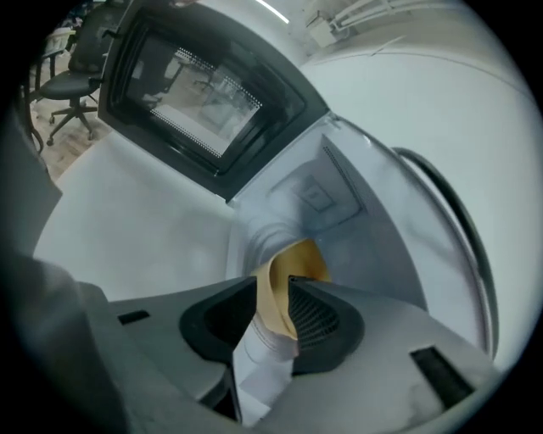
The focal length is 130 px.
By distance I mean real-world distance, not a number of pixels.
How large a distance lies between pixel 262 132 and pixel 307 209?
0.22 metres

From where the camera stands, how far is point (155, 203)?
16.5 cm

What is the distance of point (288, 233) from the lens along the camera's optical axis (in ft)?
1.00

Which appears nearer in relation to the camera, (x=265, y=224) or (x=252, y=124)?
(x=252, y=124)

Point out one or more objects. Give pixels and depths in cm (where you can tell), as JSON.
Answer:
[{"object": "container", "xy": [303, 258]}, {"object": "microwave", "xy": [339, 196], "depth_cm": 27.6}]

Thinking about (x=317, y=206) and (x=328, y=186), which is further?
(x=317, y=206)

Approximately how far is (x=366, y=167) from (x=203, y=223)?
24.5 cm

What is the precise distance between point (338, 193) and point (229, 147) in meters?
0.24

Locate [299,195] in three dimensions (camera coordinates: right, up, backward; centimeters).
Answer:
(6.1, 4.5, -28.1)

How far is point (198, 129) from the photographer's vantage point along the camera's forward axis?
6.09 inches

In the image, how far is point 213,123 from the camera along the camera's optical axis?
0.495ft

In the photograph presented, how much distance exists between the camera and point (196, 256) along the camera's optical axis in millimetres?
191

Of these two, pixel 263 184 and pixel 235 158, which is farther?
pixel 263 184

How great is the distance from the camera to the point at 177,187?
7.74 inches

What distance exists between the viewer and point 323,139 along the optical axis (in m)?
0.15

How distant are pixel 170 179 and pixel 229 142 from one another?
0.13m

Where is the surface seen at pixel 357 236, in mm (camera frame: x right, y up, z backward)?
(233, -56, -307)

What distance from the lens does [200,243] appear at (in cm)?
20.2
